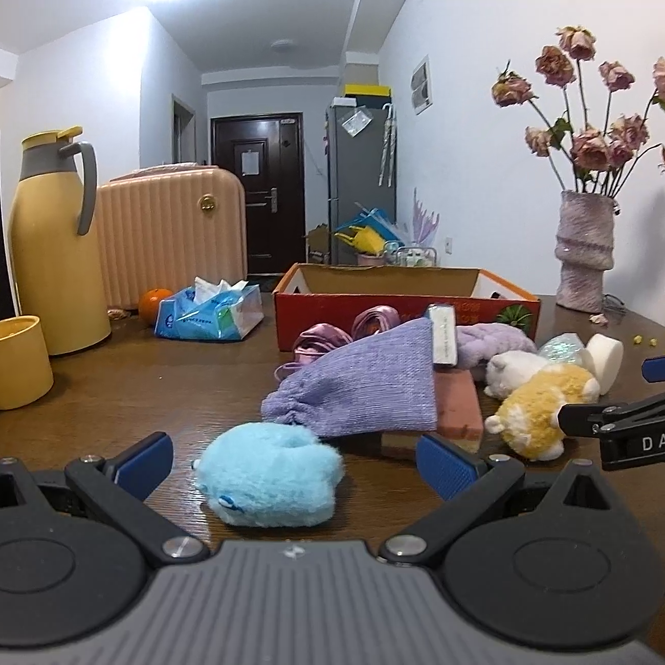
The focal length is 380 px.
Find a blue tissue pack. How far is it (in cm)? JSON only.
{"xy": [210, 317], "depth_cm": 47.7}
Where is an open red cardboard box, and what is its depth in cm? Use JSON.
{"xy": [405, 300], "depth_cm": 40.3}
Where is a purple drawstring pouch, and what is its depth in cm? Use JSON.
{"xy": [359, 392], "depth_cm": 24.8}
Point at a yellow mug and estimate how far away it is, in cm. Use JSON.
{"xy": [3, 363], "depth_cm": 29.4}
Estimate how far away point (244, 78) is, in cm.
371.9
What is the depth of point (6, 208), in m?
2.400
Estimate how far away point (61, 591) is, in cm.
4.1
